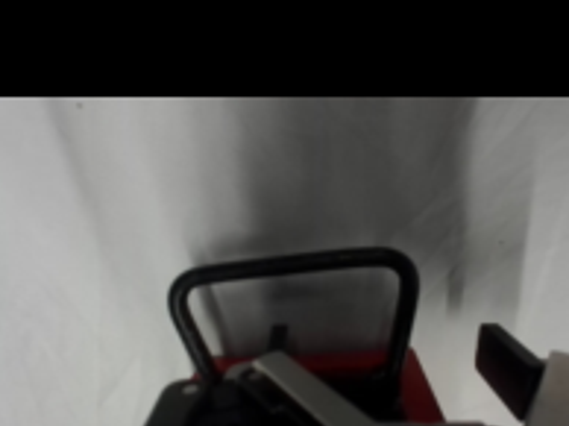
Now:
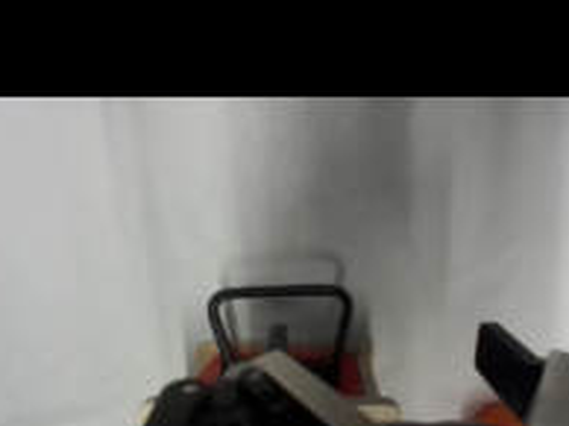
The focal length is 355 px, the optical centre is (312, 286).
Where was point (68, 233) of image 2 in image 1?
[6, 341]
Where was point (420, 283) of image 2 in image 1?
hidden
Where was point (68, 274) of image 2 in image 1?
[21, 390]
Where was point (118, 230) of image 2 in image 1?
[76, 333]
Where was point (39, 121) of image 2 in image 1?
out of view
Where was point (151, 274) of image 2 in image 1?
[133, 385]
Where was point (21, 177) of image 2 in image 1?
out of view
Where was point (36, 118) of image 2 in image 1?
out of view
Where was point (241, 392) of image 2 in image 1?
on the gripper
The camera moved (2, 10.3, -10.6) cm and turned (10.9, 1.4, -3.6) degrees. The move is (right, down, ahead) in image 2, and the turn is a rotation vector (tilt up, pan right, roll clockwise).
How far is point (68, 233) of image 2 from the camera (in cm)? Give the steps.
In image 1: (6, 341)
Lens distortion: small
Without the rotation = (6, 341) rotated by (-10.9, -1.4, 3.6) degrees = (-29, 394)
Disparity in y = 394 - 233 = 161 px
Pixels from centre = 394 - 286 = 108 px
Depth = (focal length * move down - pixels from centre * move ahead) / disparity = (355 * 10.3 - 108 * (-10.6)) / 161 = (3656.5 - (-1144.8)) / 161 = 4801.3 / 161 = 29.8 cm
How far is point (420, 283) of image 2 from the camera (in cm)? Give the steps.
In image 1: hidden, so can't triangulate
Estimated depth ~ 30.1 cm
